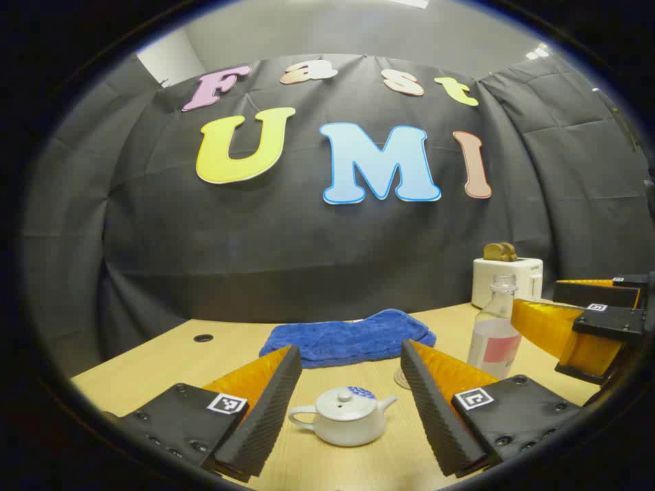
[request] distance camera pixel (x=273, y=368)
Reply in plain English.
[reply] Pixel (x=273, y=368) lies at roughly 0.105 m from the camera.
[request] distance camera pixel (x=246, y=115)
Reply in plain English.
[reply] Pixel (x=246, y=115) lies at roughly 0.643 m from the camera.
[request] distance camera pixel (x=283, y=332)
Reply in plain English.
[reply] Pixel (x=283, y=332) lies at roughly 0.486 m from the camera.
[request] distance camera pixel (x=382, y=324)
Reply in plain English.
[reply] Pixel (x=382, y=324) lies at roughly 0.471 m from the camera.
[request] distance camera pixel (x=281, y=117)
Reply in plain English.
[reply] Pixel (x=281, y=117) lies at roughly 0.637 m from the camera.
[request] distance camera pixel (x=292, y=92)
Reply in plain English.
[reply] Pixel (x=292, y=92) lies at roughly 0.657 m from the camera.
